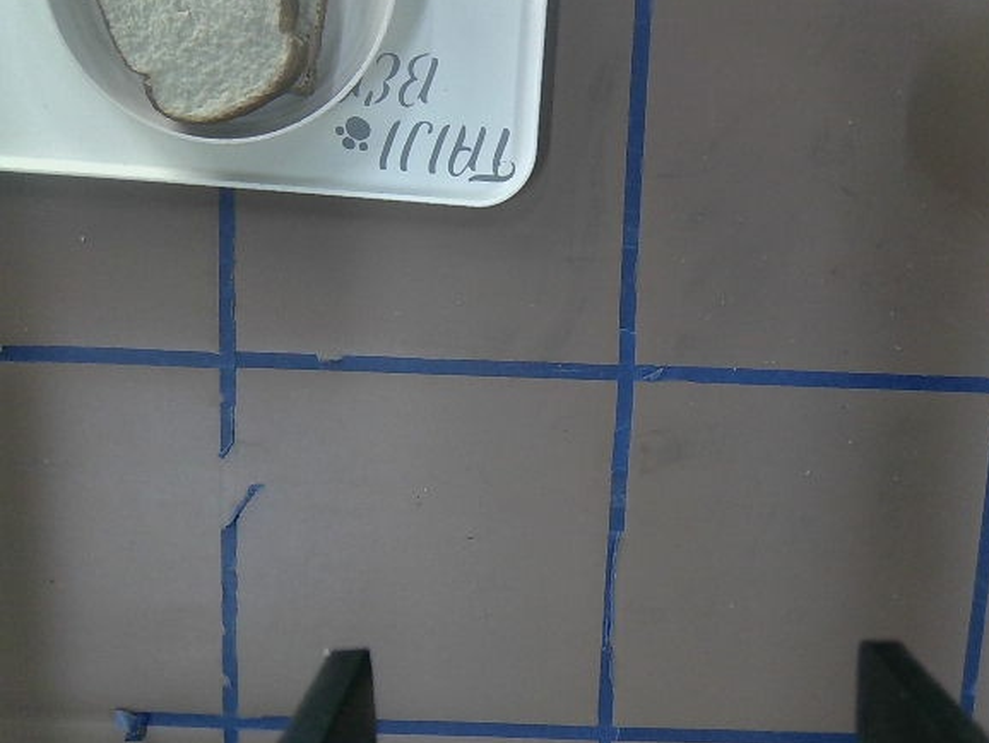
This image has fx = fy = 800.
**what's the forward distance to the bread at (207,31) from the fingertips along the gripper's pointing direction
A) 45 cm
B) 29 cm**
B)

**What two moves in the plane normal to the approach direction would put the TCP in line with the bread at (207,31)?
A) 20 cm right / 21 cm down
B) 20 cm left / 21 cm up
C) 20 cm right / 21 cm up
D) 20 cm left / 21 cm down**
B)

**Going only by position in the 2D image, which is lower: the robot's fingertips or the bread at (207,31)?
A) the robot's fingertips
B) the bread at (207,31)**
A)

